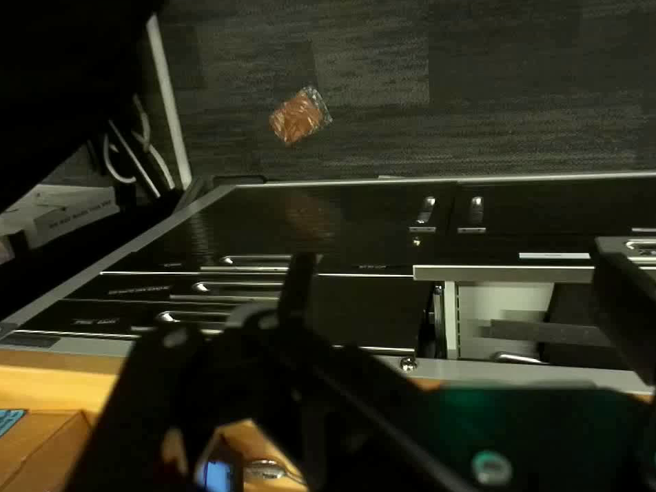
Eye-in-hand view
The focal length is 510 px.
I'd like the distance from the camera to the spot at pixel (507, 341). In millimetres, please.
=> about 592 millimetres
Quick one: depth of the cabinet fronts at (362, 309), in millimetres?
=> about 671 millimetres
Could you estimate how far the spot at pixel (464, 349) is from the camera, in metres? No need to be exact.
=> about 0.59 metres
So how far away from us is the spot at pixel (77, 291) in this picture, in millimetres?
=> about 842 millimetres
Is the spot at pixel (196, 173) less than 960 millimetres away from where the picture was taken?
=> nope
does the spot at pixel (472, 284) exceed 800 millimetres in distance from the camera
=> nope
